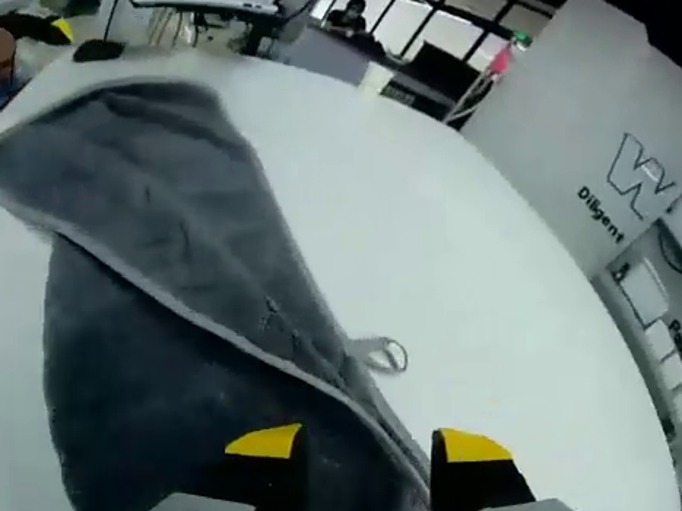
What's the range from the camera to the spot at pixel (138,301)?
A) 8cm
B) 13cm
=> B
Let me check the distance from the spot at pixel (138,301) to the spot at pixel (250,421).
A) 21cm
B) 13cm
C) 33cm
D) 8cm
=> D
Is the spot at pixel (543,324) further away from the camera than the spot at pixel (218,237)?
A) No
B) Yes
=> B
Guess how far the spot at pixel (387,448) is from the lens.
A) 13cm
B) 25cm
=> A
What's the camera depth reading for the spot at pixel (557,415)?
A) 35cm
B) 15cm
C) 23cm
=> C
